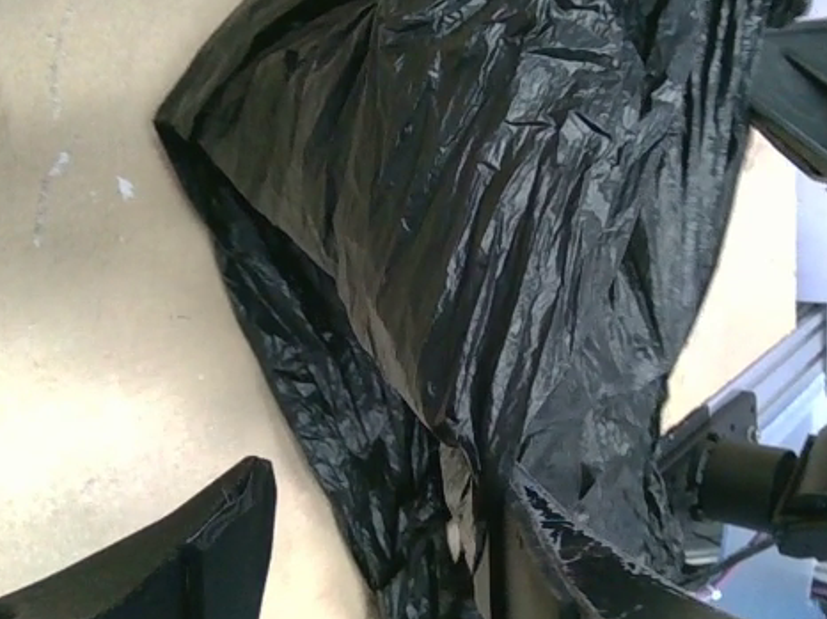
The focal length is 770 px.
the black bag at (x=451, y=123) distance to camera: 7 in.
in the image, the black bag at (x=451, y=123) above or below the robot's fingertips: Above.
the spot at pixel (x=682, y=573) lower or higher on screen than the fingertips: Lower.
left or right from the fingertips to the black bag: Right.
